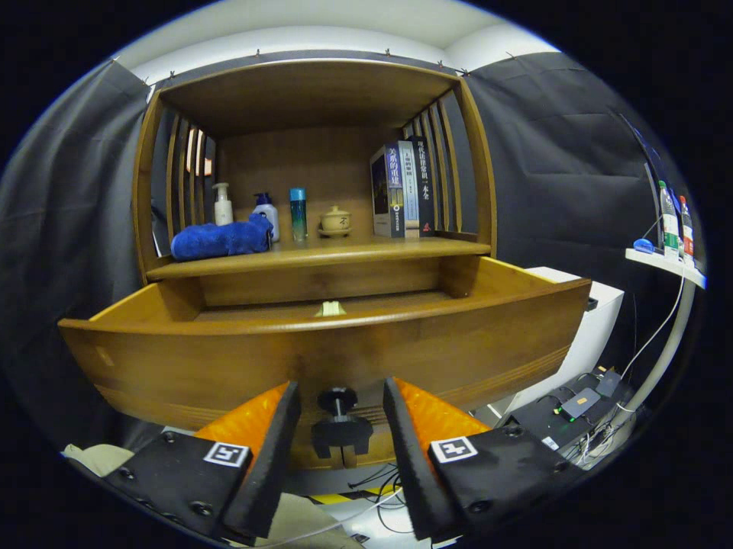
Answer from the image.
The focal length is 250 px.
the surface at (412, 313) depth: 144 mm
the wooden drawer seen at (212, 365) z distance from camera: 126 mm
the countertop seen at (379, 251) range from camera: 340 mm
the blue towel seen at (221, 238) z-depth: 346 mm
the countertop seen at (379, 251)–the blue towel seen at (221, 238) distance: 250 mm
